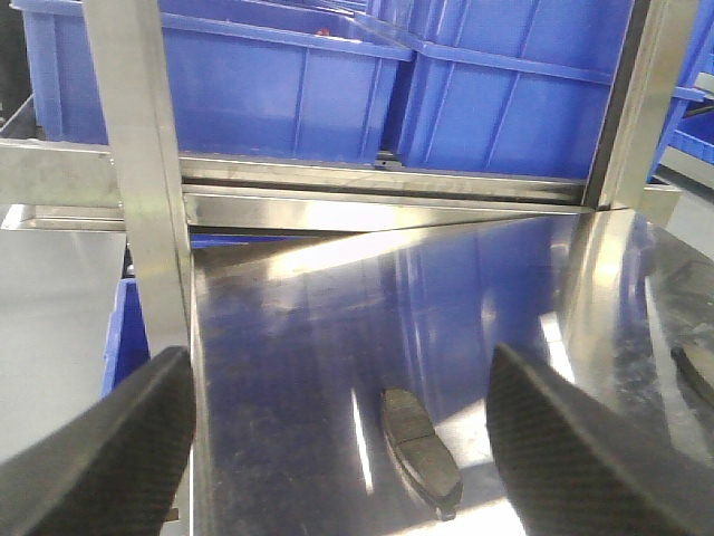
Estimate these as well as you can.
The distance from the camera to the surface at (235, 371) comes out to forty-seven centimetres.
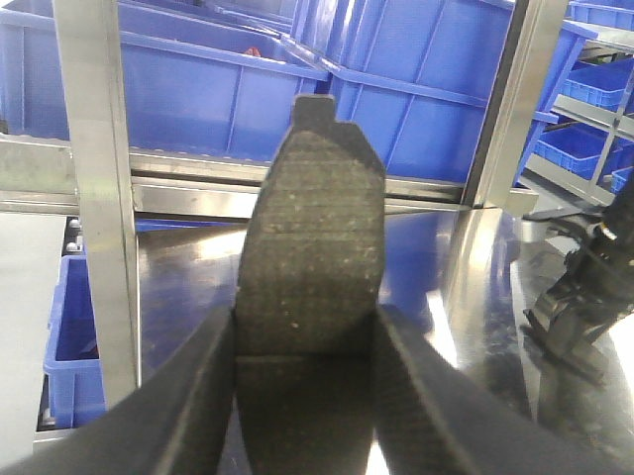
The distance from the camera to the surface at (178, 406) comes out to seven centimetres.
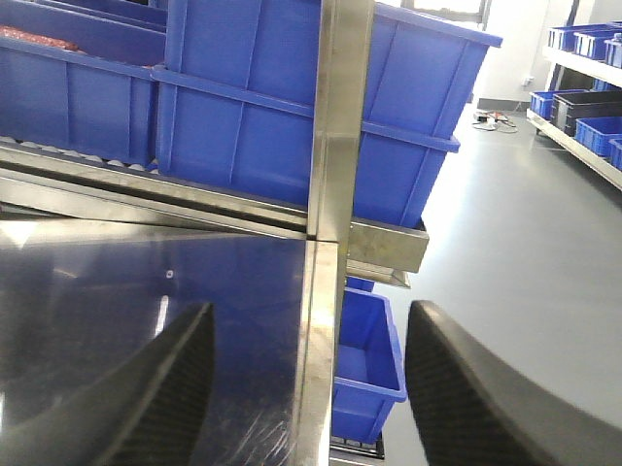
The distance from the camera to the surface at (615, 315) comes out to two hundred twenty-six centimetres.
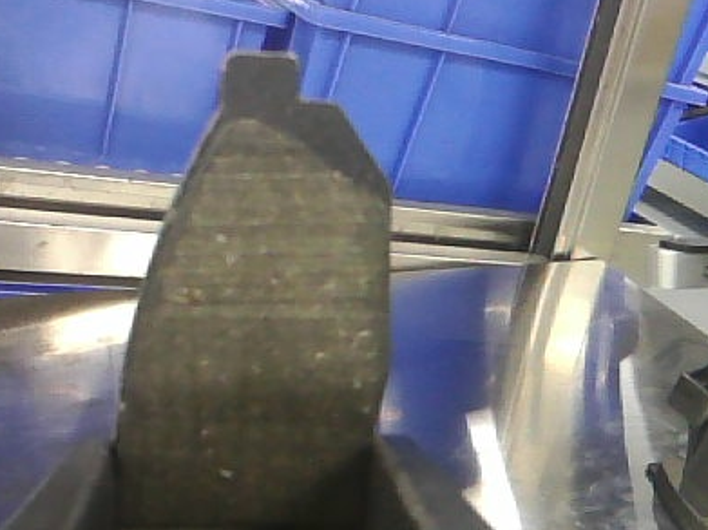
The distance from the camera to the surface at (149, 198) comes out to seventy-four centimetres.
